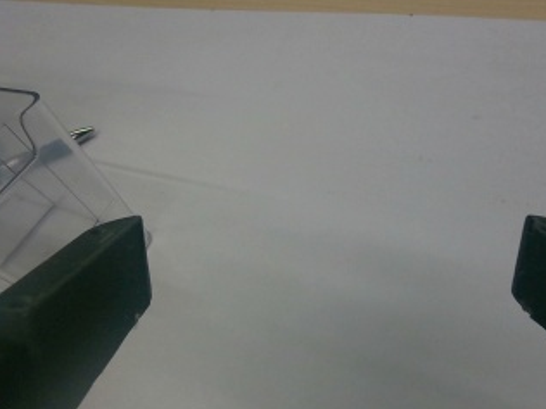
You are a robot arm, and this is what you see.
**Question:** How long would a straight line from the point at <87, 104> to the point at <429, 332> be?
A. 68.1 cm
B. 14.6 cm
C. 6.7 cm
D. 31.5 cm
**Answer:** D. 31.5 cm

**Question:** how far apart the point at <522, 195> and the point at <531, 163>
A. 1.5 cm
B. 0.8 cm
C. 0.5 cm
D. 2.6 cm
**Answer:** D. 2.6 cm

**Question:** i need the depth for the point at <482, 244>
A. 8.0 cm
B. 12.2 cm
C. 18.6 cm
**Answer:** C. 18.6 cm

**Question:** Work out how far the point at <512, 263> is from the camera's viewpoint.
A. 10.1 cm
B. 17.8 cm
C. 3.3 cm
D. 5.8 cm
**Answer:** B. 17.8 cm

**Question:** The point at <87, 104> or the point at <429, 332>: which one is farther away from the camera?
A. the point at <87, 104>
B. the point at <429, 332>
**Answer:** A. the point at <87, 104>

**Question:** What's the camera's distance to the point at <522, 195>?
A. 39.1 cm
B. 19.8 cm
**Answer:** B. 19.8 cm

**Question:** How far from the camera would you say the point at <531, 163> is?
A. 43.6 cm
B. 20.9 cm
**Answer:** B. 20.9 cm

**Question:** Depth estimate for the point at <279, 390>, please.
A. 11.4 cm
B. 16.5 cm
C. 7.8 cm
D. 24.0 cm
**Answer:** B. 16.5 cm

